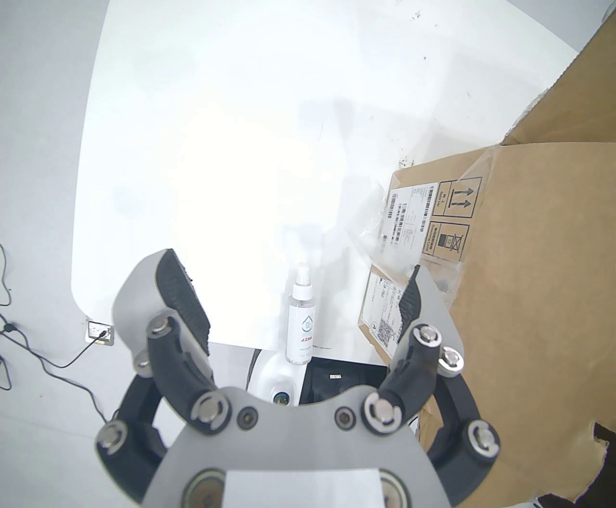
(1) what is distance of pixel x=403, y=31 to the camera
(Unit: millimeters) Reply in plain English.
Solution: That's 278mm.
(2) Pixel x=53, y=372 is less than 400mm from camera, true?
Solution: no
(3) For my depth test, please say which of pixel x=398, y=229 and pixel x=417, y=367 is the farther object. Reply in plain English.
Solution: I'd go with pixel x=398, y=229.
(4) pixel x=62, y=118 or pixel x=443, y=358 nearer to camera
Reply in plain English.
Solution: It looks like pixel x=443, y=358 is nearer.
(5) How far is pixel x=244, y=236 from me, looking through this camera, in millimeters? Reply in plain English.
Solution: It's 311mm away.
